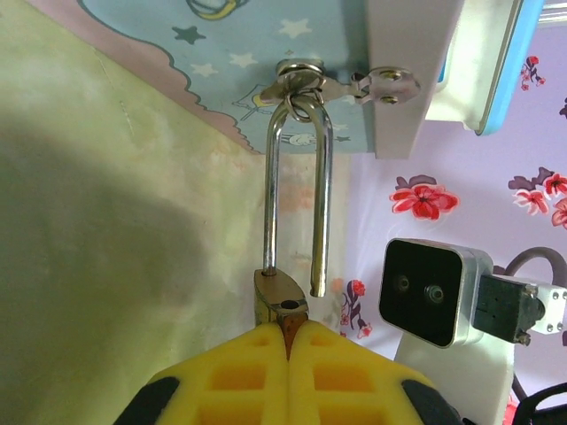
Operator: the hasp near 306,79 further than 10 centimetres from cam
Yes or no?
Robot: no
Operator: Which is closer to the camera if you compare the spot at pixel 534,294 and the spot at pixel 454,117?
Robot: Closer: the spot at pixel 534,294
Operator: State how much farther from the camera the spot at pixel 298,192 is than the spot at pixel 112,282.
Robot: 18.1 centimetres.
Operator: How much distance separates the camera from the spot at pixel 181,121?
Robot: Roughly 11.2 centimetres from the viewpoint.
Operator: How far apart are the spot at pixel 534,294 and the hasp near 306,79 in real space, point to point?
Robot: Around 13.3 centimetres, point to point.
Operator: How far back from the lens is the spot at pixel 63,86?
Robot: 7.1 centimetres, roughly.
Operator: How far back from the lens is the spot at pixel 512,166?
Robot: Roughly 62.5 centimetres.
